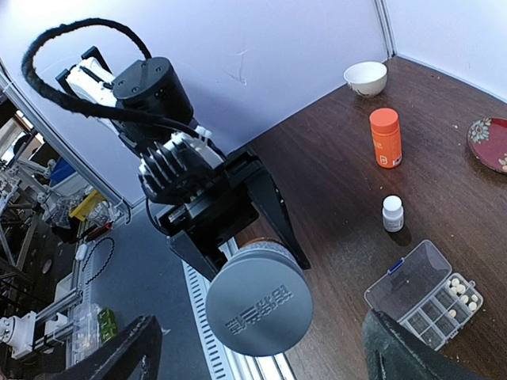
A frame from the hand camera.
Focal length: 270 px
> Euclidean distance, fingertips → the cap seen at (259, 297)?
2.3 centimetres
